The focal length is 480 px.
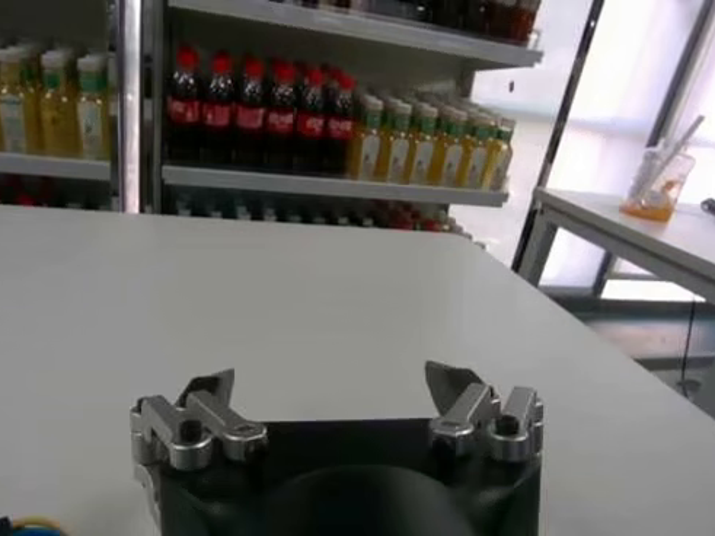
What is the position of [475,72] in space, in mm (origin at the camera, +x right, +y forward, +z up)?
(364, 1539, 611)

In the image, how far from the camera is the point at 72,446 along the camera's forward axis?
24.6 cm

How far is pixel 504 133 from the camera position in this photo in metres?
1.280

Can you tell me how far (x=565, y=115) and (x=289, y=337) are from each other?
1.051m

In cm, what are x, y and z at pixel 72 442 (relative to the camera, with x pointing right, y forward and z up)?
(-15.5, 24.8, -9.4)

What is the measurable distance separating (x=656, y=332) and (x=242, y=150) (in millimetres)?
2246

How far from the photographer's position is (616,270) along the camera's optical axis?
8.261ft

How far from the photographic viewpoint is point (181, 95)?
3.308 ft

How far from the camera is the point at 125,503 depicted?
223mm

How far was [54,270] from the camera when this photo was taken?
411 millimetres

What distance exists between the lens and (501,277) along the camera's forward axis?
587 millimetres

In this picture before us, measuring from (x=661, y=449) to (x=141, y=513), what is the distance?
335 millimetres

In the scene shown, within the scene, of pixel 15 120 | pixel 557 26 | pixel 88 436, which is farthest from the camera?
pixel 557 26

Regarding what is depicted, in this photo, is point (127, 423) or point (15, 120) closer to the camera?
point (127, 423)

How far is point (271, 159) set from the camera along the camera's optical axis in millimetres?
1128

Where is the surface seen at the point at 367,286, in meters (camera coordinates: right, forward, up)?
(0.009, 0.498, -0.019)

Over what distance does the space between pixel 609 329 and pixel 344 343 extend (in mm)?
2334

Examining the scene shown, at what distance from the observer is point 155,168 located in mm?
1002

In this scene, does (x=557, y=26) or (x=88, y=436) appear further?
(x=557, y=26)

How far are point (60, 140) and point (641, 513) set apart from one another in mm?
1124

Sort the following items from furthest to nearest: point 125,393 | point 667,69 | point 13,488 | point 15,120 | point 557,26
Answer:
1. point 667,69
2. point 557,26
3. point 15,120
4. point 125,393
5. point 13,488

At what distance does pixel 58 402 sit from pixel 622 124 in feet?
7.755
